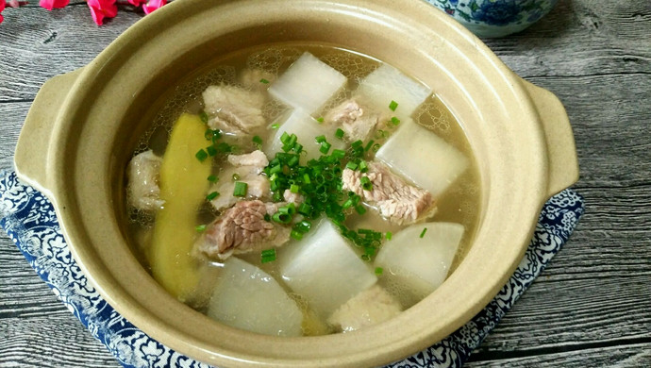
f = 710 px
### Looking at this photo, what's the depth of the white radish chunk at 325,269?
332 millimeters

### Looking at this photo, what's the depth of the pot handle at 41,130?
309 millimeters

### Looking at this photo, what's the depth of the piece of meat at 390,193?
354 millimeters

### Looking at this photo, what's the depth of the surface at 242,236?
333 millimeters

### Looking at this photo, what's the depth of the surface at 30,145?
303 millimeters

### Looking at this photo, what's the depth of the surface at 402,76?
399 millimeters

